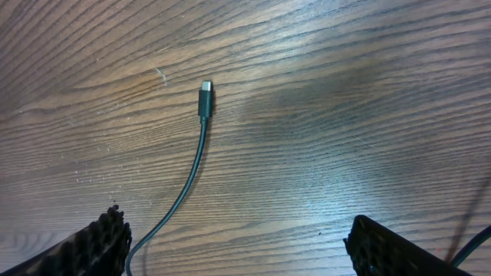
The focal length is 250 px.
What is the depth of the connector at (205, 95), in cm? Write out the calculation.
True span ≈ 2.9 cm
Edge pixels: (205, 80), (205, 119)
Apparent span = 119 - 80 = 39 px
Distance = focal length × true span / apparent span = 250 × 2.9 / 39 = 18.6 cm
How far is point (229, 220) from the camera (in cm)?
23.3
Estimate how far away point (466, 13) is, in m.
0.131
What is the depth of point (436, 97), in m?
0.148
